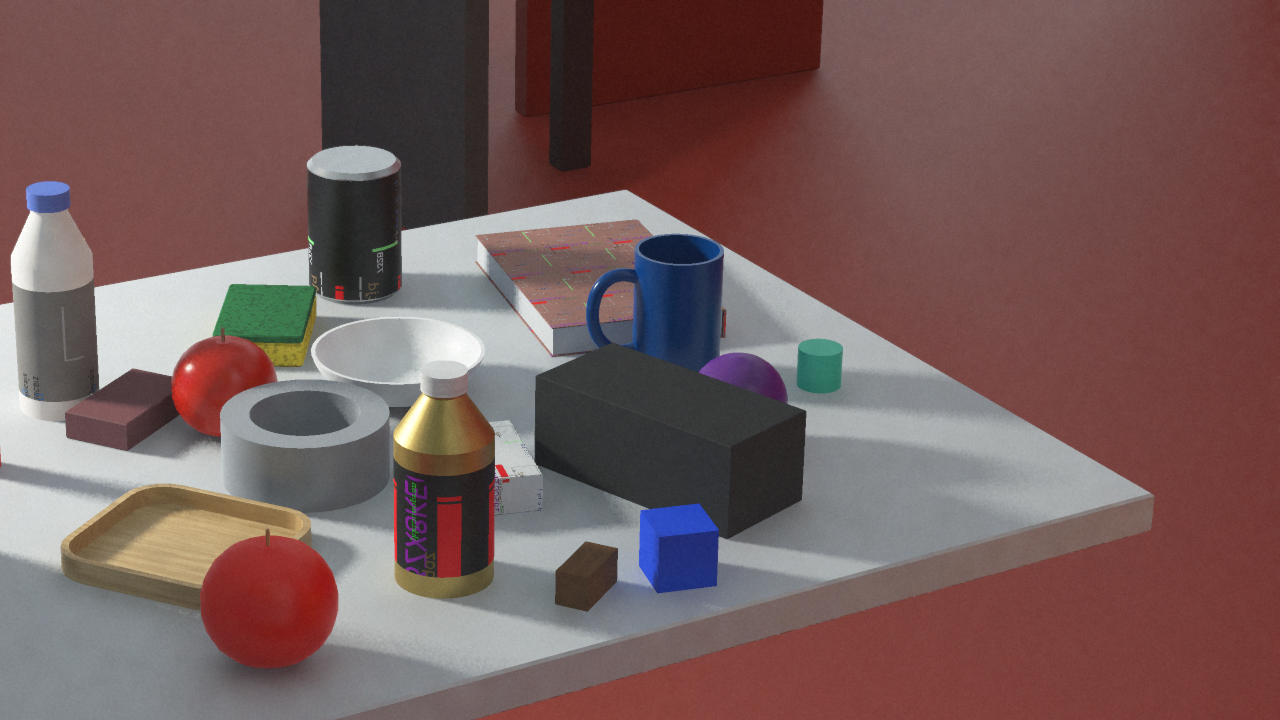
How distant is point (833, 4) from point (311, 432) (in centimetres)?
410.8

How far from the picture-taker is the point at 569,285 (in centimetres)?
230.5

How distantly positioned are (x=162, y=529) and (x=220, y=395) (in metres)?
0.138

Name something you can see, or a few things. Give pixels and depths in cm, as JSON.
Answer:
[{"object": "box", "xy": [123, 411], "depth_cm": 207.0}]

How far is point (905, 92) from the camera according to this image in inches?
216.81

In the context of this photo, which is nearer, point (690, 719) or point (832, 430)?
point (832, 430)

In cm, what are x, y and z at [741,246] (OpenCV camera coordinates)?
(16.4, -18.4, 473.6)

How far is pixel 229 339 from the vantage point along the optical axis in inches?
81.54

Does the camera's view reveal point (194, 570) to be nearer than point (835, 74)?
Yes

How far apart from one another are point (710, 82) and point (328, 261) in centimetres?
324.5

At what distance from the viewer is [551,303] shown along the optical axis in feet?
7.444

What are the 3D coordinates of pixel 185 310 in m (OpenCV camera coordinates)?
(-0.357, -0.039, 2.300)

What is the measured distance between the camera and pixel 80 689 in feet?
5.739

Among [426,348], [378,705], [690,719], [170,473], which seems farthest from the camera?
[690,719]

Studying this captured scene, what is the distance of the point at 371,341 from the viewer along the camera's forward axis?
86.72 inches

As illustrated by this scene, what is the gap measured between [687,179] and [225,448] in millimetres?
3079

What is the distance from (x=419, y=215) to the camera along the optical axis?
15.453 feet

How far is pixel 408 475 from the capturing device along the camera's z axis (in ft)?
6.043
